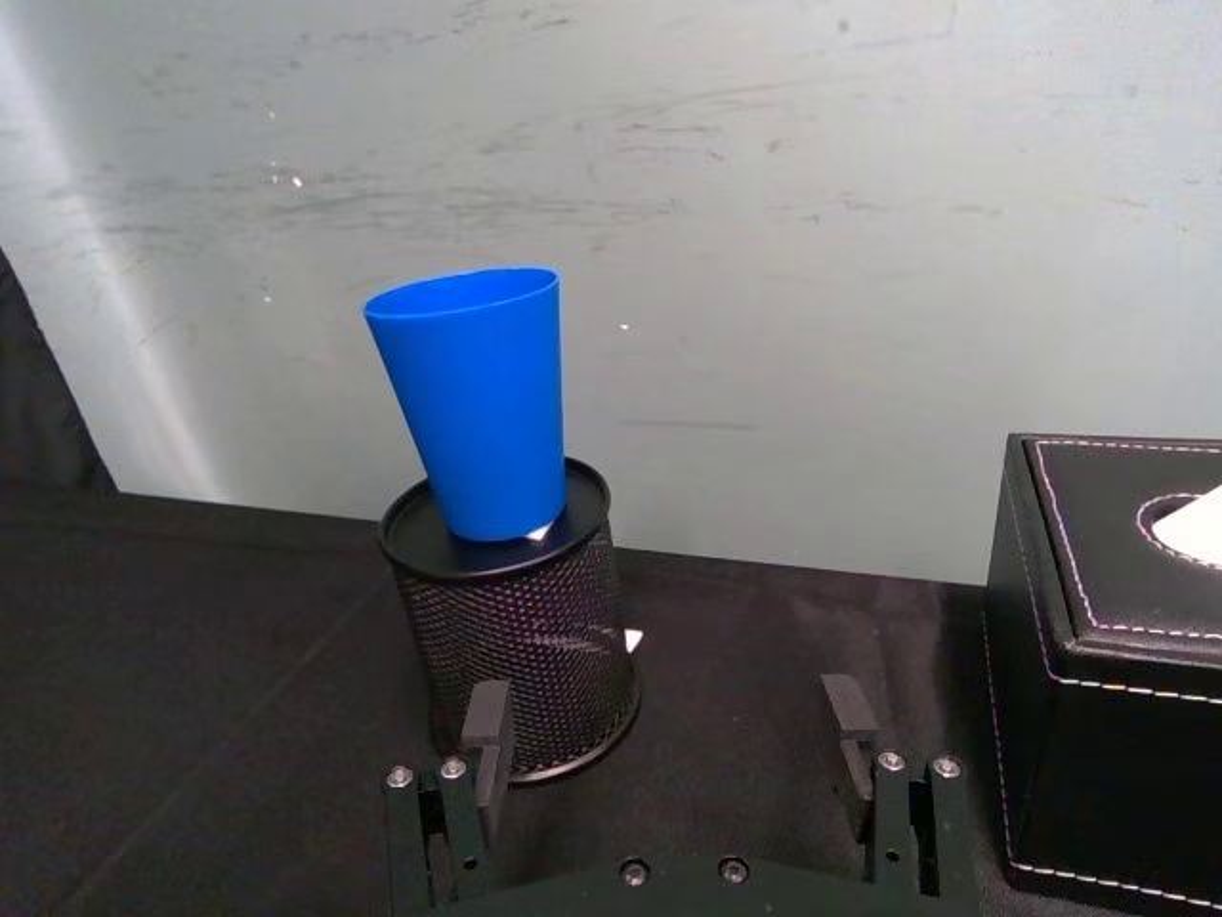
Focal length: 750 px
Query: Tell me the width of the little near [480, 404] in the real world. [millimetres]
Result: 51 mm.
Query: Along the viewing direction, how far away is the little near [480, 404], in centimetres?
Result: 22.7 cm.
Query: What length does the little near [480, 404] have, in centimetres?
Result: 9.6 cm.
